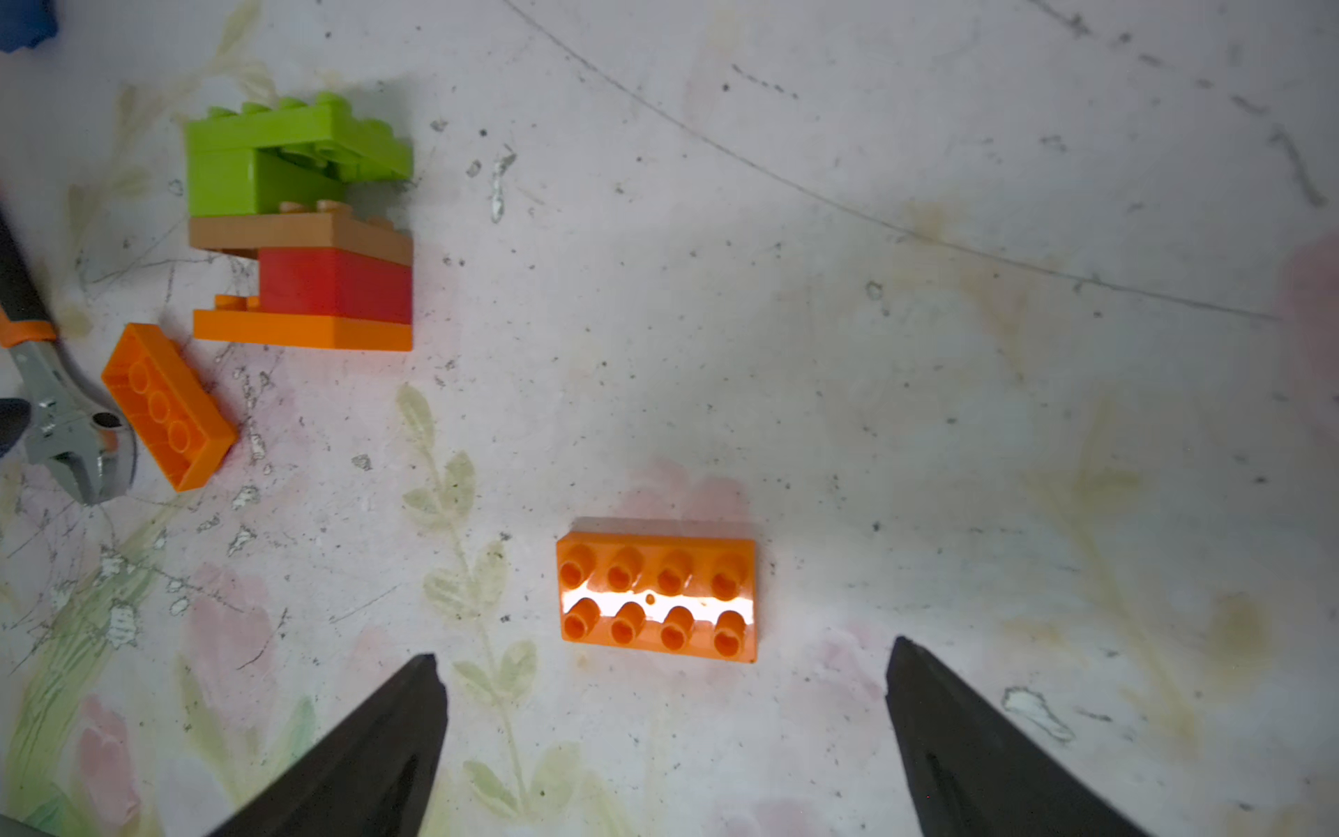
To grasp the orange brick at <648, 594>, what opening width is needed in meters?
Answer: 0.032
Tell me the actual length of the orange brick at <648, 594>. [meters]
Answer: 0.062
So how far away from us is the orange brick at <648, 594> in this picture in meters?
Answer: 0.145
